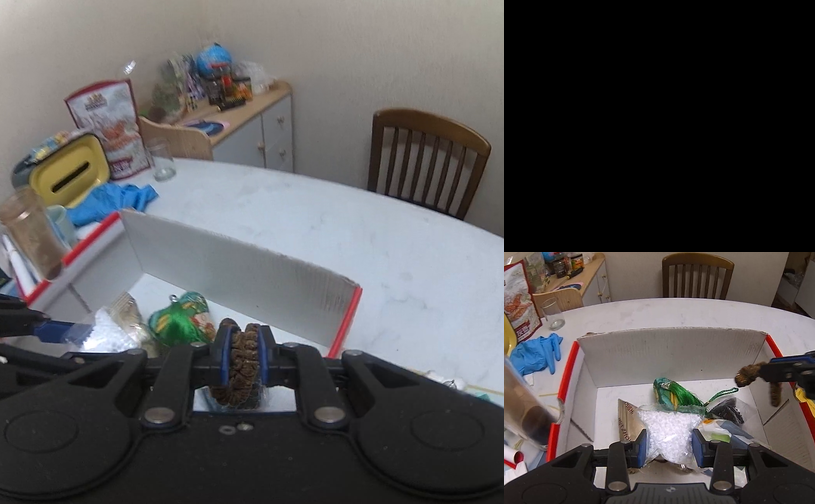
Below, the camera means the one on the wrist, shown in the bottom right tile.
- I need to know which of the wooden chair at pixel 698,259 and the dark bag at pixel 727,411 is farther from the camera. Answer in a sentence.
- The more distant is the wooden chair.
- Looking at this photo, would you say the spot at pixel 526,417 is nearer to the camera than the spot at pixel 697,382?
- Yes
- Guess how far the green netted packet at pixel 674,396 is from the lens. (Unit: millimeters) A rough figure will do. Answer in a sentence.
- It's roughly 218 millimeters from the lens.
